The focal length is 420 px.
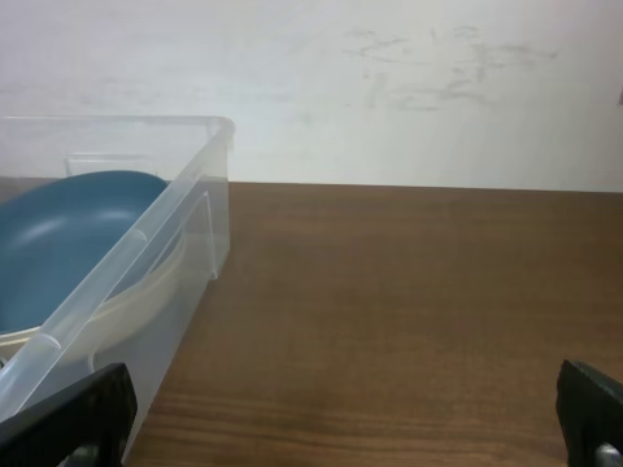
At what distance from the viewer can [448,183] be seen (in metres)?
0.60

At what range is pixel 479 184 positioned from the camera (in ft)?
1.97

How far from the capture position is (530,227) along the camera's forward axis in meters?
0.50

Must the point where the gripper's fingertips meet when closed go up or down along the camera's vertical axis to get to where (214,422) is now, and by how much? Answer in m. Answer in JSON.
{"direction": "down", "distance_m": 0.092}

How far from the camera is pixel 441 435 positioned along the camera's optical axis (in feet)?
0.88

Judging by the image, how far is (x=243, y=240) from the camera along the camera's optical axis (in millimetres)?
490

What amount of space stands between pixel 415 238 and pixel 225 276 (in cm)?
21.9

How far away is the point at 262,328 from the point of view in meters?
0.36

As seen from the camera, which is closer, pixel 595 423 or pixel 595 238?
pixel 595 423

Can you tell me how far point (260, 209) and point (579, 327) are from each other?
0.38m

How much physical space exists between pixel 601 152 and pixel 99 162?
2.065ft

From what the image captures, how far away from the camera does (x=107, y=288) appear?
7.67 inches

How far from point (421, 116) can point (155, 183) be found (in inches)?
13.90

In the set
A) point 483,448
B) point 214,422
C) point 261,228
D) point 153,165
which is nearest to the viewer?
point 483,448

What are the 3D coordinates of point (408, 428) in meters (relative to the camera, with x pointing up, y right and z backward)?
(-0.129, 0.064, -0.273)

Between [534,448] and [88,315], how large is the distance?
0.870 ft

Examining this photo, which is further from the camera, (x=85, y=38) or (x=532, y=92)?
(x=85, y=38)

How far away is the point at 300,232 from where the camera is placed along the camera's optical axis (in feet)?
1.65

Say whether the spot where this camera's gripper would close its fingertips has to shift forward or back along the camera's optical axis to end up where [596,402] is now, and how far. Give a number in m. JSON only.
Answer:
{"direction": "back", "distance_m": 0.018}

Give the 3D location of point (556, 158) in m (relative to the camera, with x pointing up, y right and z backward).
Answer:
(0.104, 0.341, -0.564)

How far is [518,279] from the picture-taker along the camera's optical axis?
1.338 feet

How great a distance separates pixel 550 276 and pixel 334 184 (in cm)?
31.9

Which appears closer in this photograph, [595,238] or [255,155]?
[595,238]

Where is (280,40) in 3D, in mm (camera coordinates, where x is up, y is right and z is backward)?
(246, -38, -537)

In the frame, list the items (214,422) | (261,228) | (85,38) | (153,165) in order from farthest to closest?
1. (85,38)
2. (261,228)
3. (153,165)
4. (214,422)

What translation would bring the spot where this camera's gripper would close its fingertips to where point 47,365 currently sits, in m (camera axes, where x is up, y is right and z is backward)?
(-0.013, -0.101, -0.062)

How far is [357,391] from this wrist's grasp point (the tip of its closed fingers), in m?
0.22
